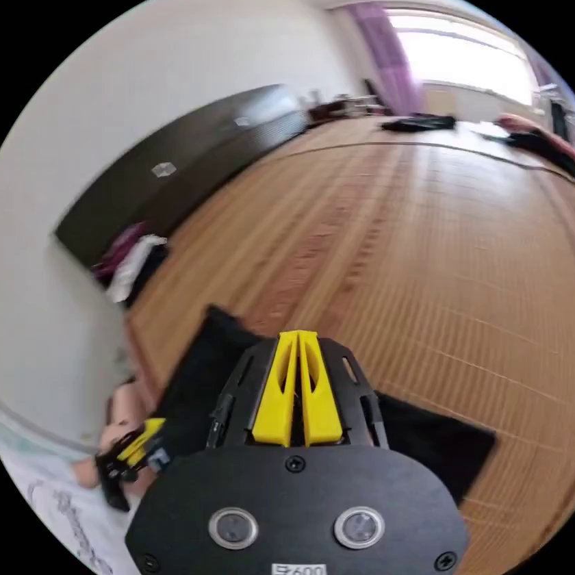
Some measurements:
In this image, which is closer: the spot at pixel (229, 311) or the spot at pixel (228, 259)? Pretty sure it's the spot at pixel (229, 311).
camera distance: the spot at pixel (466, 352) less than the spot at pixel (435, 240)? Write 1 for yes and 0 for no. 1
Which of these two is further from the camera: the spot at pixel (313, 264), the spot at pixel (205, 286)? The spot at pixel (205, 286).
